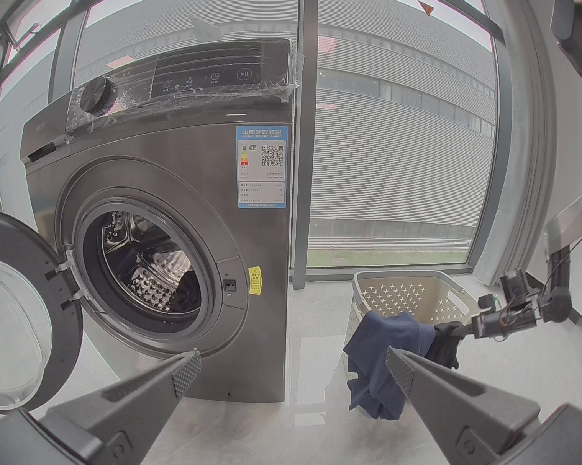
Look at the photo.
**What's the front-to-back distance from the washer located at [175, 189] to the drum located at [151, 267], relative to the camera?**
34.6 cm

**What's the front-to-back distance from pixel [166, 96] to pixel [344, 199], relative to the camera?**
87.1 cm

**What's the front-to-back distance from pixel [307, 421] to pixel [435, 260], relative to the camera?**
87.6 cm

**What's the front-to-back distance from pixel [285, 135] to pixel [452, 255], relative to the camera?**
105.6 cm

